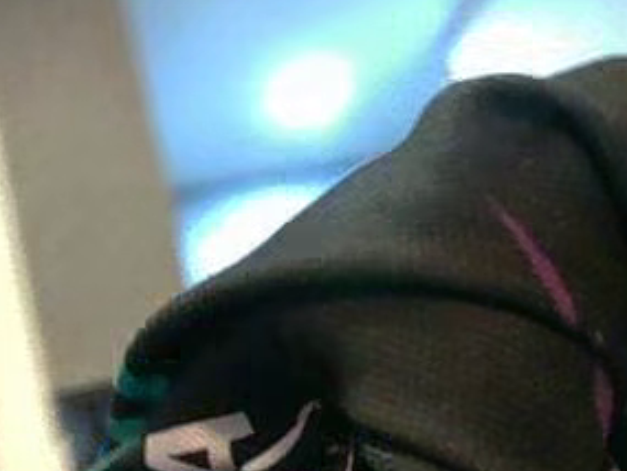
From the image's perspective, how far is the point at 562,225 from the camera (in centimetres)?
9.9

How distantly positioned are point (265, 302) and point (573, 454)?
0.124ft

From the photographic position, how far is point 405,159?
0.345 ft

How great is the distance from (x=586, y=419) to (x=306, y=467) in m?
0.03

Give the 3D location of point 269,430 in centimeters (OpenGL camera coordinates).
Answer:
(-0.5, -2.2, -10.0)

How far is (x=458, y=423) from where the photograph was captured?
0.07m

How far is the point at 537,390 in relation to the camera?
78 millimetres

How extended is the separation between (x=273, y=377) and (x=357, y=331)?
0.052 ft

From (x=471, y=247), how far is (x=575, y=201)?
2.0 centimetres

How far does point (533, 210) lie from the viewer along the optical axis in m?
0.10

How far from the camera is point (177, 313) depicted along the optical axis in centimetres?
10.8

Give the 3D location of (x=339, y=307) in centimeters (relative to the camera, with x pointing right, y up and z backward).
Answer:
(0.3, -0.7, -9.0)

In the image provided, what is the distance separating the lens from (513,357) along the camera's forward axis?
80mm

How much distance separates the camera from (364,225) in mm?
96

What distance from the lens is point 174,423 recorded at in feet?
0.36

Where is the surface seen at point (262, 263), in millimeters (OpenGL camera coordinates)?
(-5, -3, -101)
